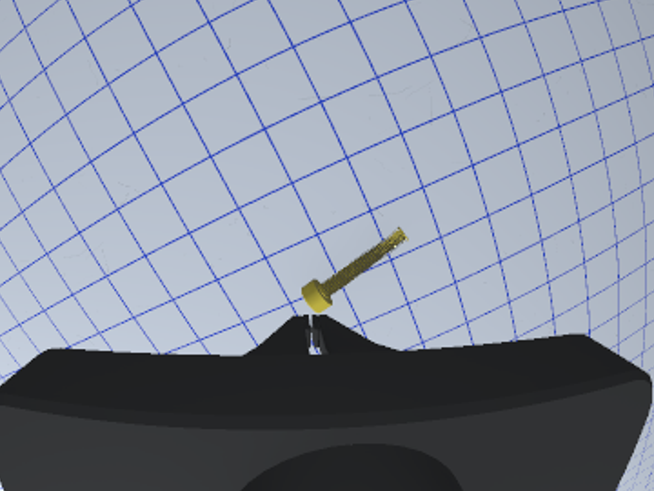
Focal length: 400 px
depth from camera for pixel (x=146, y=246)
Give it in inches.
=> ~7.3 inches
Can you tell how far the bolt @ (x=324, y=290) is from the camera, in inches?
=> ~7.4 inches
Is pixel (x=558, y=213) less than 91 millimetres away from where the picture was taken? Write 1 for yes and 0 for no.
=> 0
